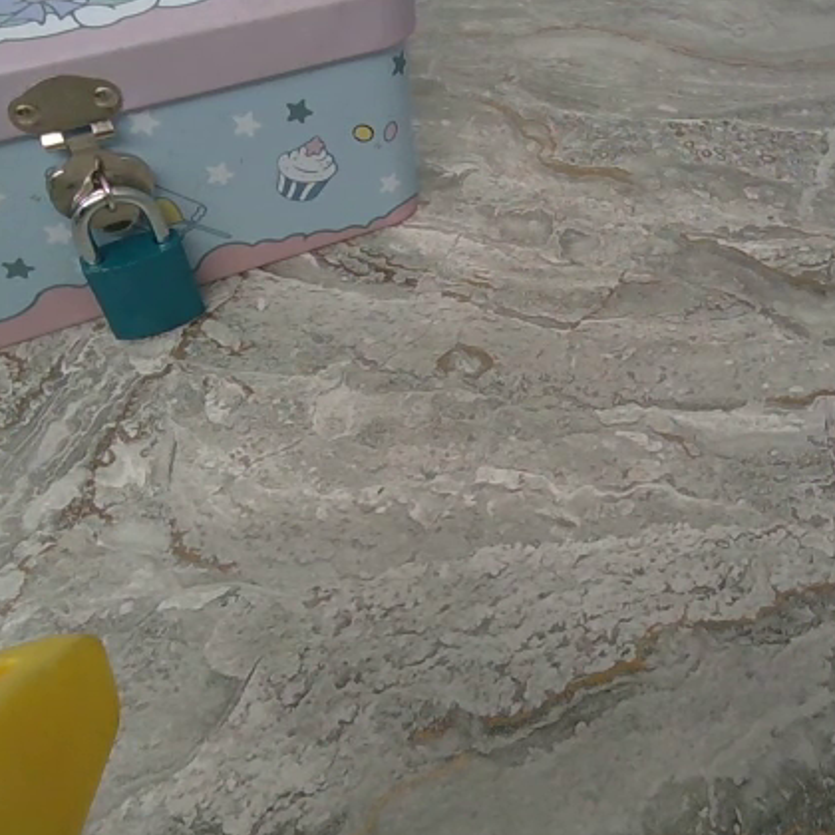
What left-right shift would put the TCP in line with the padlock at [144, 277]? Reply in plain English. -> For the fingers to line up with the padlock at [144, 277], the hand should shift 89 millimetres left.
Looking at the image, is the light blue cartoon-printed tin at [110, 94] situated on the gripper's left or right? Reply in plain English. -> The side of the gripper that the light blue cartoon-printed tin at [110, 94] is on is the left.
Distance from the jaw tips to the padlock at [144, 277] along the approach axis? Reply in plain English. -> Measured along the approach axis, the fingertips are short of the padlock at [144, 277] by 119 millimetres.
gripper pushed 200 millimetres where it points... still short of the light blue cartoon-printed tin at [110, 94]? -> no
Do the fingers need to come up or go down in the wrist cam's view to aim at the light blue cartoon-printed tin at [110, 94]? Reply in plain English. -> In the gripper's camera frame, the direction toward the light blue cartoon-printed tin at [110, 94] is up.
